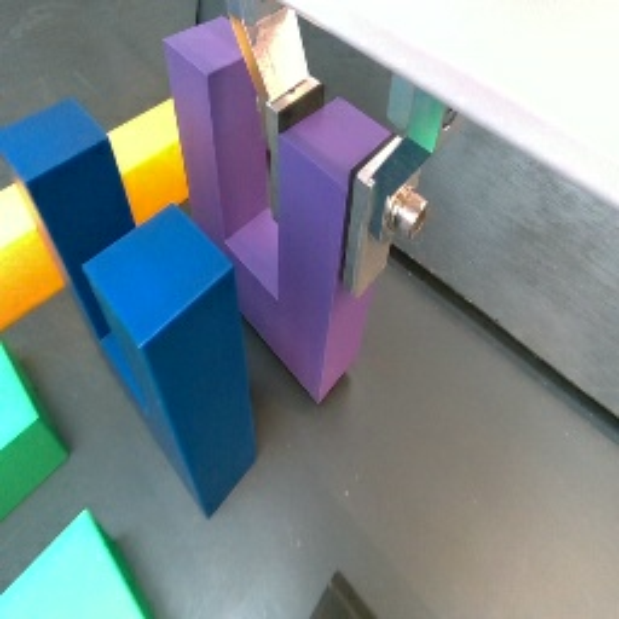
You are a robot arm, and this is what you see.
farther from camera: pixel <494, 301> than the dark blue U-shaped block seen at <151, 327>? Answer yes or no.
Yes.

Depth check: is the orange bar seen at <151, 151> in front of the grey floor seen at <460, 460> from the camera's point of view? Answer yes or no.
No.

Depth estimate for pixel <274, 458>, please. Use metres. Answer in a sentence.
In camera coordinates, pixel <274, 458> has a depth of 0.185 m.

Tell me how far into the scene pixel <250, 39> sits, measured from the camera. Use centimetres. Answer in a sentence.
The camera sees pixel <250, 39> at a depth of 12.7 cm.

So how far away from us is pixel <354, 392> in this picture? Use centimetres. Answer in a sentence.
Measured from the camera, pixel <354, 392> is 20.4 cm away.

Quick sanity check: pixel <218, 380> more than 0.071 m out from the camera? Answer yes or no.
Yes.

